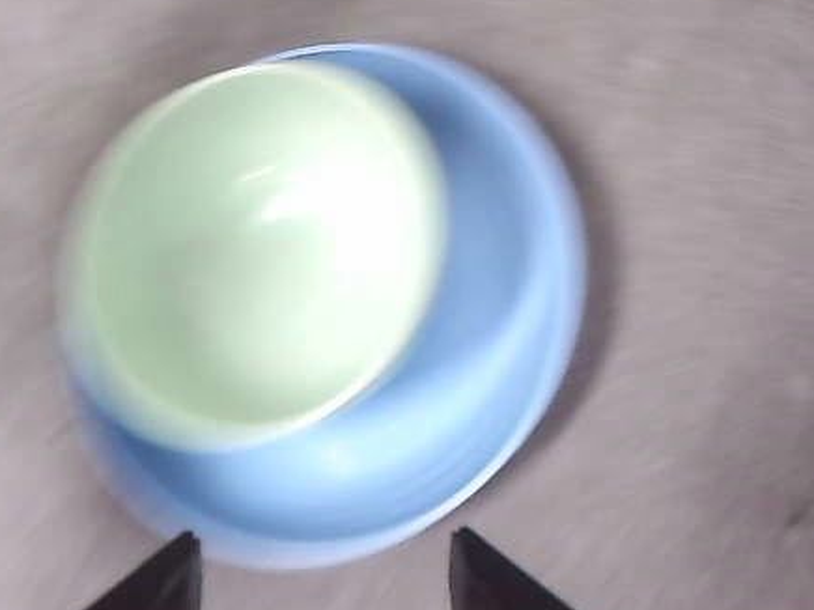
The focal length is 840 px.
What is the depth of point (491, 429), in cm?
28.8
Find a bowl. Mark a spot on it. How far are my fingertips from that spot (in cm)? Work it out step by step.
Where the fingertips would meet: at (327, 559), depth ≈ 12.3 cm
Bowl: at (254, 249), depth ≈ 34.5 cm
Ahead = object depth - fingertip depth = 34.5 - 12.3 = 22.2 cm
Right of the fingertips ≈ -2.8 cm
Down from the fingertips ≈ -7.4 cm
Straight-line distance = √(ahead² + right² + down²) = √(22.2² + (-2.8)² + (-7.4)²) = 23.6 cm
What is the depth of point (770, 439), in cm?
26.0
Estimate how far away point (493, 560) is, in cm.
11.0
